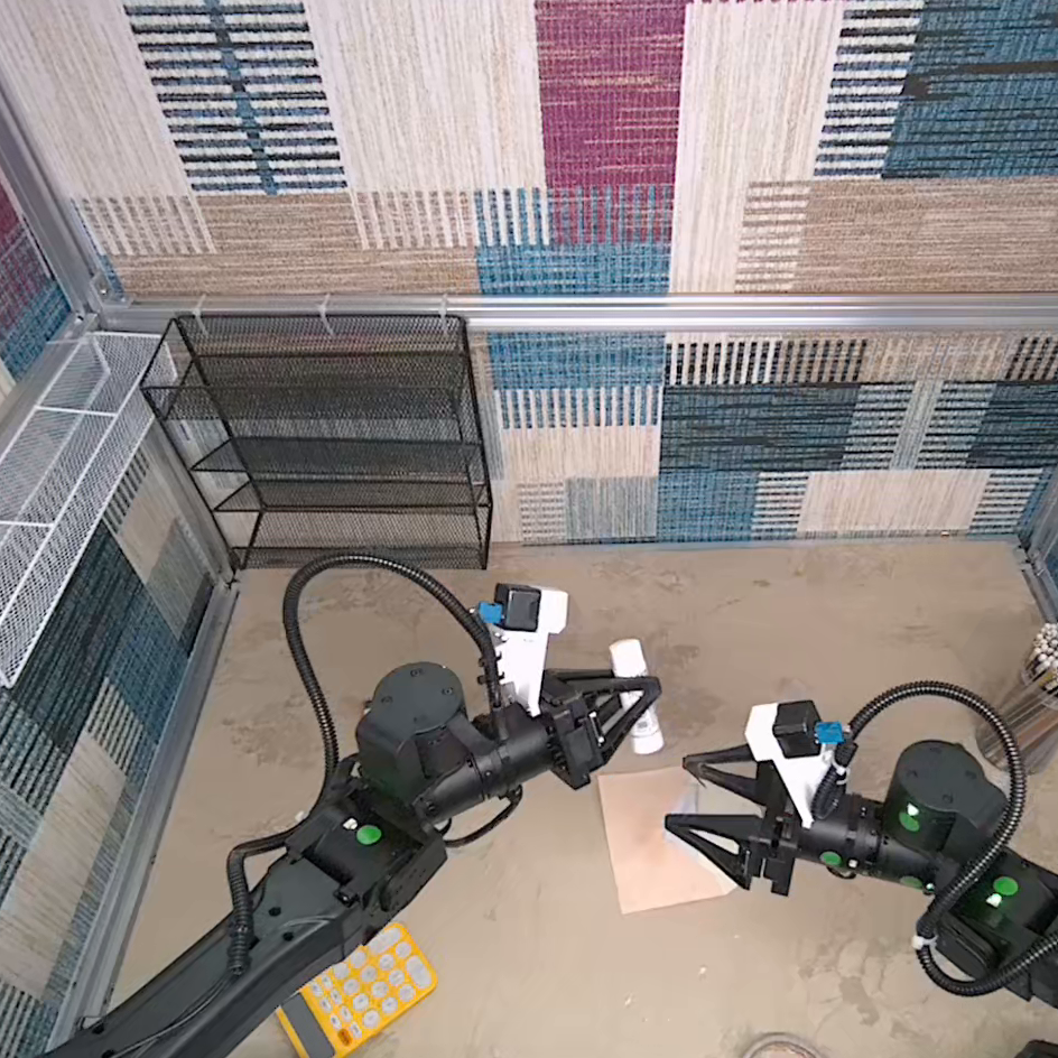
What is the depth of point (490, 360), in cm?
103.4
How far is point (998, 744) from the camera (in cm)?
98.1
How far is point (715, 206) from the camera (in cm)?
88.5
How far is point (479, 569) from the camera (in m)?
1.09
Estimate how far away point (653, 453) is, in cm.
114.9
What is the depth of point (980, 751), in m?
1.01
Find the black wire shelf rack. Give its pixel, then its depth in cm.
(316, 435), 111.7 cm
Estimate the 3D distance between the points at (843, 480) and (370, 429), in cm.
64.7
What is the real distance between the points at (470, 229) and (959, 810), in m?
0.74
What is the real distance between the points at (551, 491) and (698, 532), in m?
0.23
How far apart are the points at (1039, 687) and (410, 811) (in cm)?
67.1
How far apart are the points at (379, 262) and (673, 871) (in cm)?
73.4
